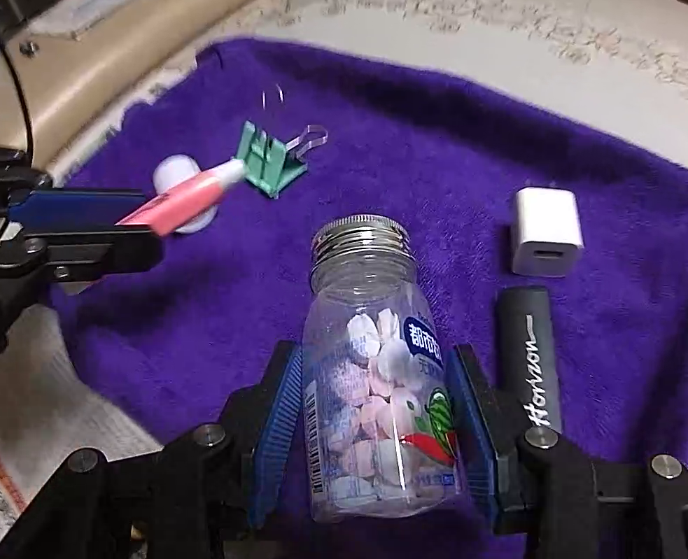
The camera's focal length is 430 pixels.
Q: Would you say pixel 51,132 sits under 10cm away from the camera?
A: no
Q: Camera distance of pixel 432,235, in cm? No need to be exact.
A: Roughly 19cm.
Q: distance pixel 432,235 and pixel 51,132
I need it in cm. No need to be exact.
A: My estimate is 34cm.
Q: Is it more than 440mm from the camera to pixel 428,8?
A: no
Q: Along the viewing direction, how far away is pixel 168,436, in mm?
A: Around 133mm.
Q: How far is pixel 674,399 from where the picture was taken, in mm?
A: Looks like 115mm.
